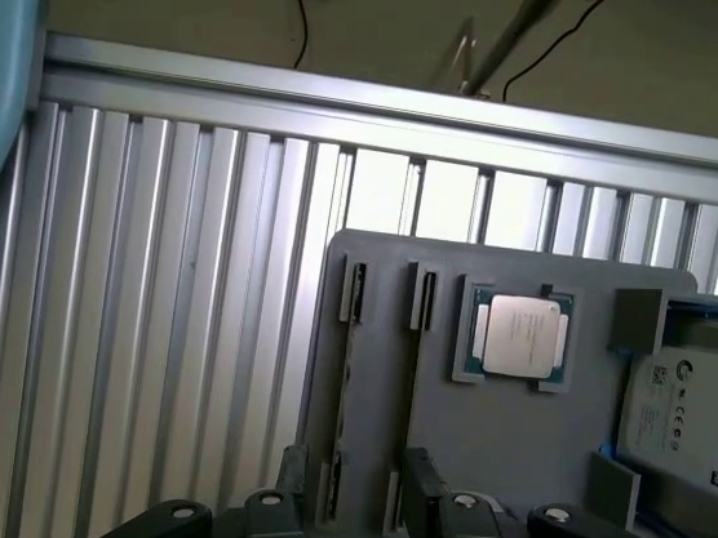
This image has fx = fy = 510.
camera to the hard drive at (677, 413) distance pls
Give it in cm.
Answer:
Estimated at 24 cm.
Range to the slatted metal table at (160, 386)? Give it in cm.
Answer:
Somewhere near 29 cm.
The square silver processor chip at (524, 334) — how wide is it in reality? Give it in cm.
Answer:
I'd put it at 4 cm.
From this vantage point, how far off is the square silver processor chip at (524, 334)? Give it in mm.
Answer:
About 268 mm from the camera.
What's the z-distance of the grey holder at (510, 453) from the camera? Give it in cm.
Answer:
Approximately 28 cm.
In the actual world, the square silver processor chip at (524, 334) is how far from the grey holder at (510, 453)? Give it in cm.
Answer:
Around 7 cm.
